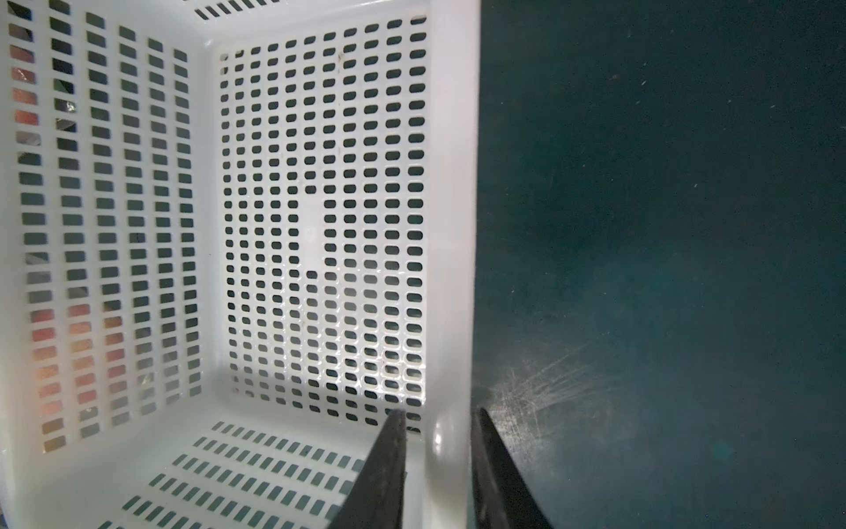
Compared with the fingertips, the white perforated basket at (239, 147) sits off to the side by 153 mm left.
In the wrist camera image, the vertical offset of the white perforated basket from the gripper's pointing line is 57 mm up.
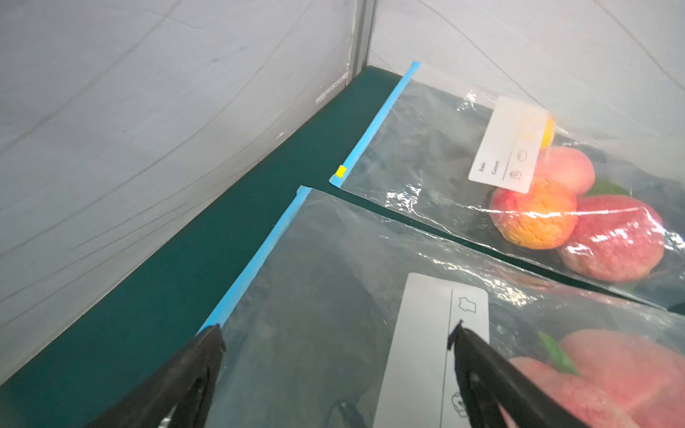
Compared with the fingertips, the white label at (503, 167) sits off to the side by 163 mm right.
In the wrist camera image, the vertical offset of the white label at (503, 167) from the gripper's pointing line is 14 mm up.
